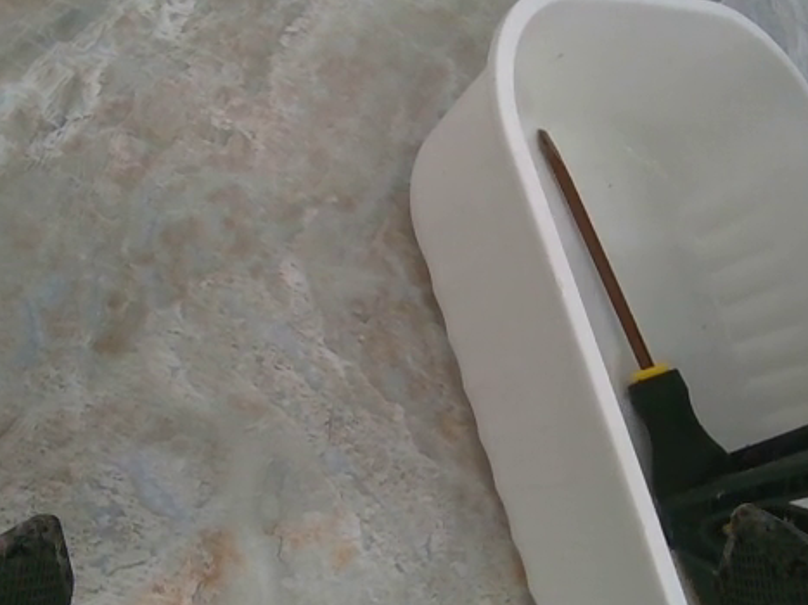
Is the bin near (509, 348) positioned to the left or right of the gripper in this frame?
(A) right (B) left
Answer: A
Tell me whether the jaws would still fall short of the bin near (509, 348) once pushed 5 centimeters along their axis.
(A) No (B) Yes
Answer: B
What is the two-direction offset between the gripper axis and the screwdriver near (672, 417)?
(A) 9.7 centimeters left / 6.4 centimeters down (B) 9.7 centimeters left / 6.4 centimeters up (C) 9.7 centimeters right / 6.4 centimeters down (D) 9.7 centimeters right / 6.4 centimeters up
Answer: C
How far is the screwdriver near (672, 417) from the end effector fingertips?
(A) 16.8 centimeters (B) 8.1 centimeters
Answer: A
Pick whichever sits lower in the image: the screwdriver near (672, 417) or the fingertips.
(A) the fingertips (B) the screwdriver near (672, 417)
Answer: A
